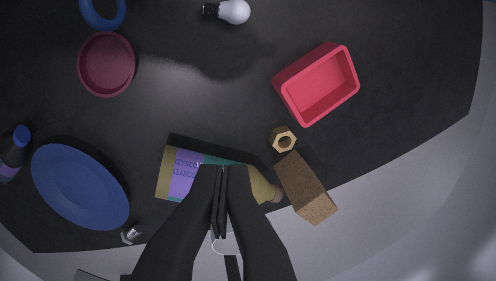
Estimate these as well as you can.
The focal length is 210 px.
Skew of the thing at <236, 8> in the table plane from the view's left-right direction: 7°
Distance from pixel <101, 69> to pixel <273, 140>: 24 cm
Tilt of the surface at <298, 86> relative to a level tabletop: 0°
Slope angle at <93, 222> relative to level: 24°
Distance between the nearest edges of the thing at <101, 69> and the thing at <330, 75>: 16 cm
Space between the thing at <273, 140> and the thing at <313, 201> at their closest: 2 cm
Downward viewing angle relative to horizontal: 56°
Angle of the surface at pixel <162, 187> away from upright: 81°
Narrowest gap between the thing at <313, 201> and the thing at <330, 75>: 6 cm
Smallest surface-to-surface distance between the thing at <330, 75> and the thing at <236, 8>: 8 cm
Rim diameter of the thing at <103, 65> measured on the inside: 7 cm
